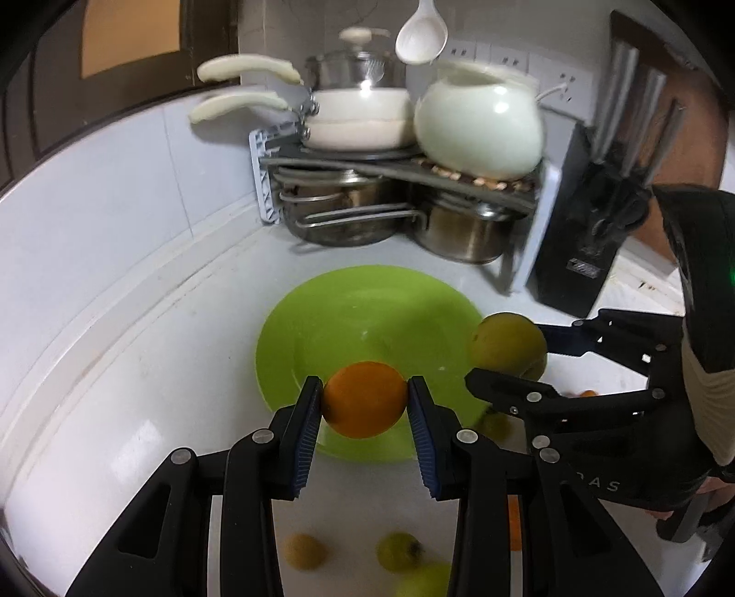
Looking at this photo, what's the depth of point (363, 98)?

~274 mm

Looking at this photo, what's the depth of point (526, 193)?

~258 mm

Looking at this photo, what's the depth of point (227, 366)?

~250 mm

